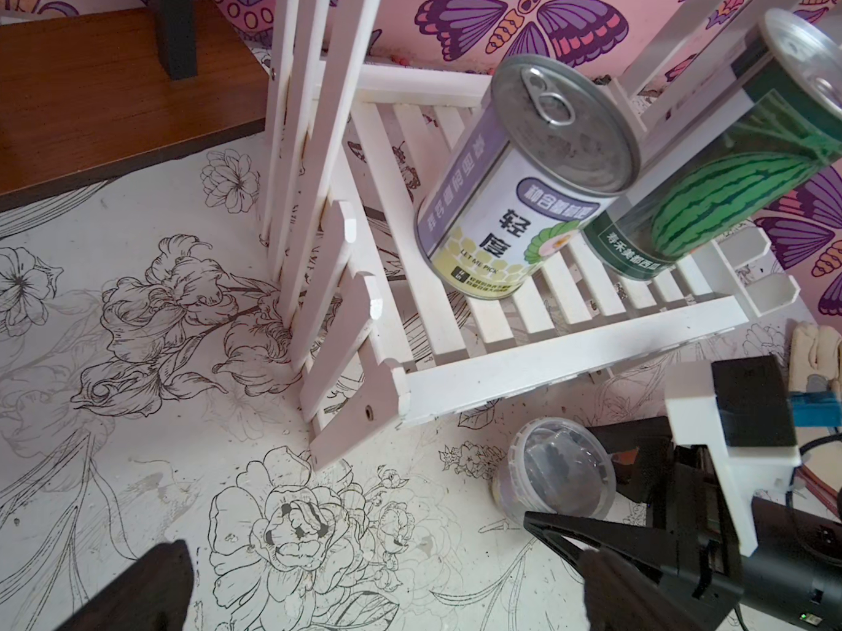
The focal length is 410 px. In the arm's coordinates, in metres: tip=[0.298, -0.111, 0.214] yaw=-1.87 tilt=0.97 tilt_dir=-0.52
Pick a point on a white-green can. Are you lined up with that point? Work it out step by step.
White-green can: at (516, 198)
Going straight down, the gripper lands at: (290, 562)
Error right in the picture ≈ 0.059 m
Error up in the picture ≈ 0.126 m
Picture right, in the arm's axes = (cos(yaw), sin(yaw)) = (cos(-1.87), sin(-1.87)) = (-0.295, -0.956)
Picture up, in the arm's axes = (-sin(yaw), cos(yaw)) = (0.956, -0.295)
Move = error right × picture right + error up × picture up = 0.059 × (-0.295, -0.956) + 0.126 × (0.956, -0.295) = (0.103, -0.094) m
Goal = tip + move = (0.298, -0.111) + (0.103, -0.094) = (0.401, -0.205) m
Length of the move = √(0.103² + (-0.094)²) = 0.139 m
Lined up (within 0.02 m)? 0.139 ≥ 0.02, so no
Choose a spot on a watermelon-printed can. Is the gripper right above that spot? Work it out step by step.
Watermelon-printed can: at (735, 166)
Going straight down, the gripper lands at: (290, 562)
Error right in the picture ≈ 0.176 m
Error up in the picture ≈ 0.161 m
Picture right, in the arm's axes = (cos(yaw), sin(yaw)) = (cos(-1.87), sin(-1.87)) = (-0.295, -0.956)
Picture up, in the arm's axes = (-sin(yaw), cos(yaw)) = (0.956, -0.295)
Move = error right × picture right + error up × picture up = 0.176 × (-0.295, -0.956) + 0.161 × (0.956, -0.295) = (0.102, -0.216) m
Goal = tip + move = (0.298, -0.111) + (0.102, -0.216) = (0.400, -0.327) m
Length of the move = √(0.102² + (-0.216)²) = 0.239 m
Lined up (within 0.02 m)? 0.239 ≥ 0.02, so no
